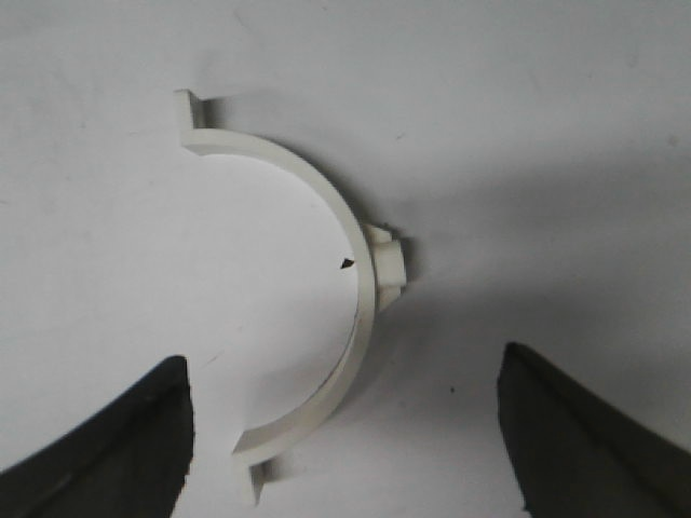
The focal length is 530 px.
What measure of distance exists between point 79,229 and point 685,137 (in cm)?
24.2

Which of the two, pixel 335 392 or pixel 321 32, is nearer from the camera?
pixel 335 392

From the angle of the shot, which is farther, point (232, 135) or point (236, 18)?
point (236, 18)

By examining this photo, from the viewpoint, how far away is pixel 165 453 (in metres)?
0.097

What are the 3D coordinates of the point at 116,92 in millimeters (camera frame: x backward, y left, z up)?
(-212, 90, 61)

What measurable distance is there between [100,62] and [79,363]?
0.119m

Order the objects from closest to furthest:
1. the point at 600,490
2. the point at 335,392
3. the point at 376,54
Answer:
the point at 600,490
the point at 335,392
the point at 376,54

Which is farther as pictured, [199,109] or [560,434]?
[199,109]

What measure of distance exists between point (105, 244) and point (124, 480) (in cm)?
14.8

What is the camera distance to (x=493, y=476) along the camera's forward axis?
0.211m

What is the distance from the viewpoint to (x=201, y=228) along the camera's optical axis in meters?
0.212

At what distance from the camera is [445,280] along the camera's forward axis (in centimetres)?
21.1

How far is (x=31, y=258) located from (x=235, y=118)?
9.8cm

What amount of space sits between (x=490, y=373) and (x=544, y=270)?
4.6 centimetres

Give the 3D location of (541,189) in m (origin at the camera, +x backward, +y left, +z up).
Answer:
(-0.211, -0.079, 0.023)

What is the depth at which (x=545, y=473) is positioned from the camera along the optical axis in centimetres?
9.4

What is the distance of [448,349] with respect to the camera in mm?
211

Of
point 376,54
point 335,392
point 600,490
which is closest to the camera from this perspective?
point 600,490

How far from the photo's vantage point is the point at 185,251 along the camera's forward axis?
0.212 m

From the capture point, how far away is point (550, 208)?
8.31 inches

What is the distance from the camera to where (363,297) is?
0.639 feet

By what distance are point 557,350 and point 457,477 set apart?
6.4cm

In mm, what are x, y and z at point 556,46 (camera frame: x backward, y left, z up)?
(-212, -85, 79)
